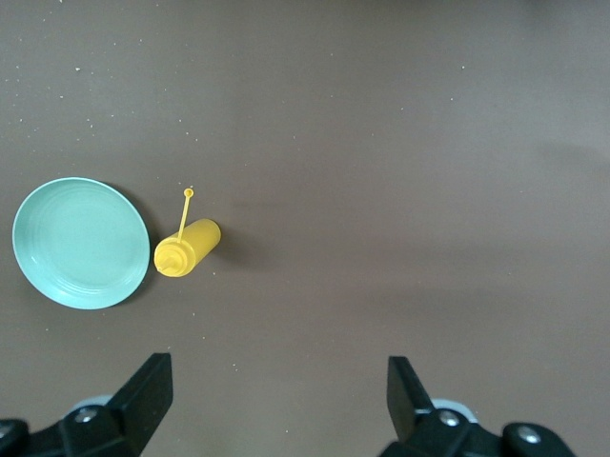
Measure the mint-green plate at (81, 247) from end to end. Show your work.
True size ≈ 19.8 cm
Edge pixels: (31, 193), (130, 293)
Apparent size = √((130 - 31)² + (293 - 193)²) = 141 px
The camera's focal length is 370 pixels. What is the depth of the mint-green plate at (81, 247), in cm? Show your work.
Distance from the camera = focal length · true size / apparent size = 370 · 19.8 / 141 = 52.0 cm
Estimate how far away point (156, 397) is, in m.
0.135
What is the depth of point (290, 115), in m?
0.530
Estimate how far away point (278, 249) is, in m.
0.566
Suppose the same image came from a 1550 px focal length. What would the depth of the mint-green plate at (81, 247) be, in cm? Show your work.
Distance from the camera = focal length · true size / apparent size = 1550 · 19.8 / 141 = 217.7 cm
